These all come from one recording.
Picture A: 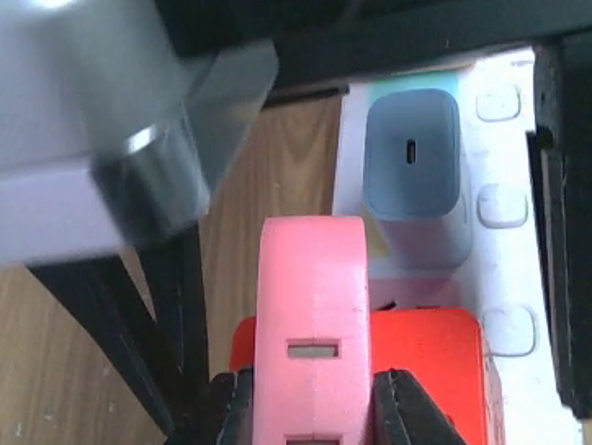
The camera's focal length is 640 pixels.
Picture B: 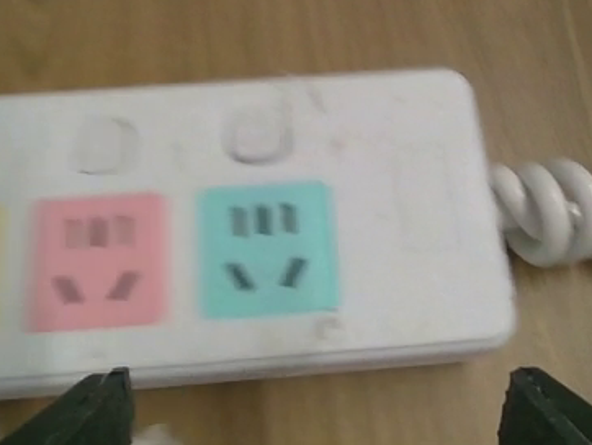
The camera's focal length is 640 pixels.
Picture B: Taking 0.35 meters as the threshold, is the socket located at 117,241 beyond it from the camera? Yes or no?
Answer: No
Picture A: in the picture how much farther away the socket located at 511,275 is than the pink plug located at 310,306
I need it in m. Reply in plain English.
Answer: It's 0.108 meters farther away.
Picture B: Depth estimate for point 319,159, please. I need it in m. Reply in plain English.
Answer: Depth: 0.169 meters.
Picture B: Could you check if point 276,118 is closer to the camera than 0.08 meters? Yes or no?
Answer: No
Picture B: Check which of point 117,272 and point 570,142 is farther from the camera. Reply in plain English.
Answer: That's point 570,142.
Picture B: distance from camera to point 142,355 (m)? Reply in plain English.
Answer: About 0.153 meters.
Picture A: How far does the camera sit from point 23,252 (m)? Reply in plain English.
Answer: It's 0.059 meters away.
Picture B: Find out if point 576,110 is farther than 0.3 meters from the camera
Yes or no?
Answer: No
